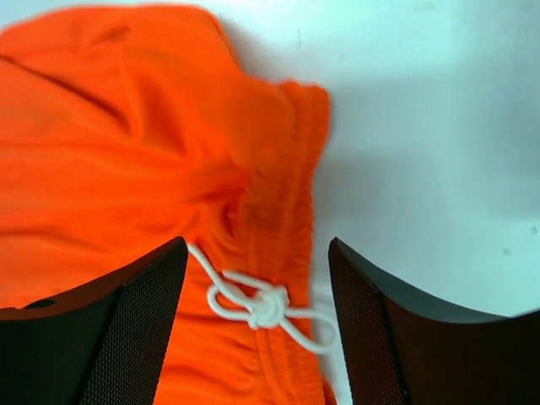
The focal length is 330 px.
Range to point (378,164) (centimetres)?
Answer:
roughly 22 centimeters
Range to the drawstring at (263,305) (centimetres)?
Answer:
roughly 24 centimeters
Range to point (222,105) (centimetres)?
Answer:
roughly 17 centimeters
